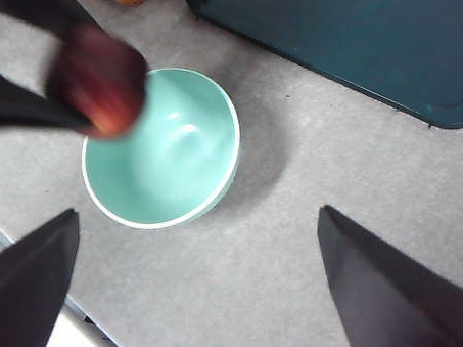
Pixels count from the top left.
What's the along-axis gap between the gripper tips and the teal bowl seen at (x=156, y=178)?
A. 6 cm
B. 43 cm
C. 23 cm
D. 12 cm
C
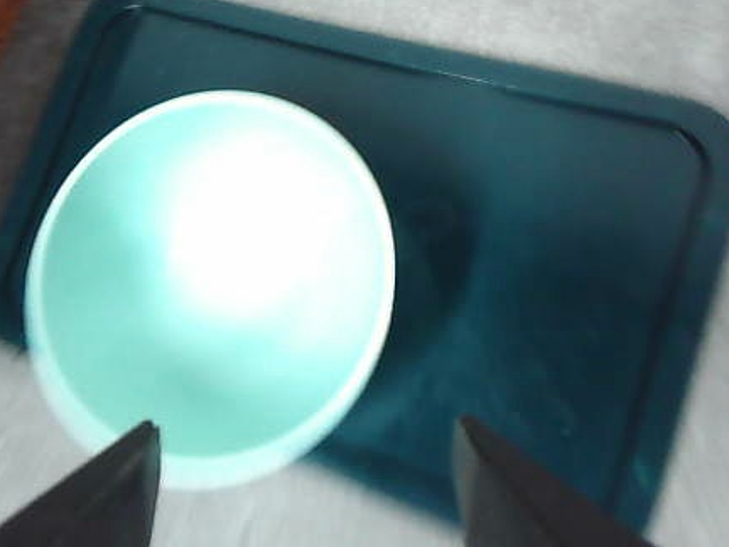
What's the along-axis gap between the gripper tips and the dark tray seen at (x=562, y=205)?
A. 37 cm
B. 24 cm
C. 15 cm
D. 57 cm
C
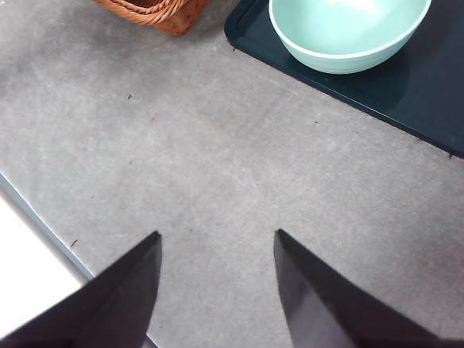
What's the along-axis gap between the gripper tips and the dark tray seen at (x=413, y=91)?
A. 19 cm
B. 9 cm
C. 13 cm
A
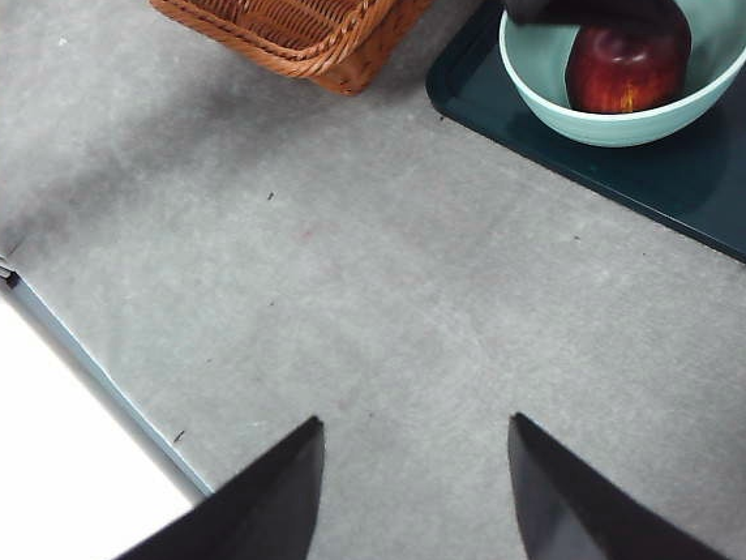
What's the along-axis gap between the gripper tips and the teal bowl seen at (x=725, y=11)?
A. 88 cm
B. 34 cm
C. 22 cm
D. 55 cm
C
